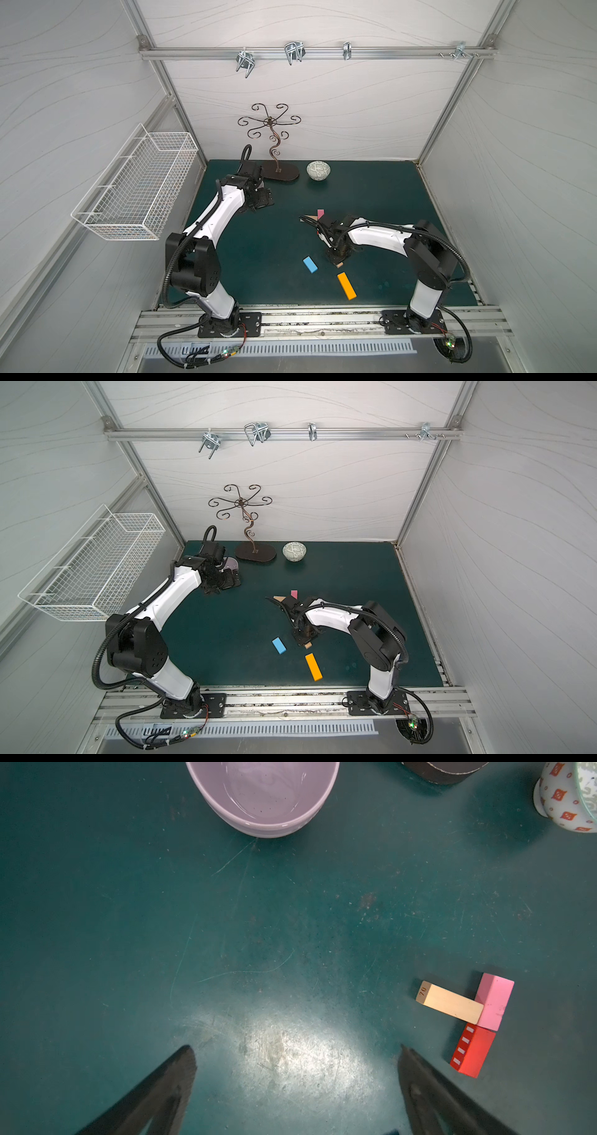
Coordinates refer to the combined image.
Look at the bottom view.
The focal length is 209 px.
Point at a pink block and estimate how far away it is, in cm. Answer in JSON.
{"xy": [494, 1002], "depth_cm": 24.3}
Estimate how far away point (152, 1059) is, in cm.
22.3
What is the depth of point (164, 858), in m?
0.207
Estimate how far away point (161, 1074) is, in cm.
7.6
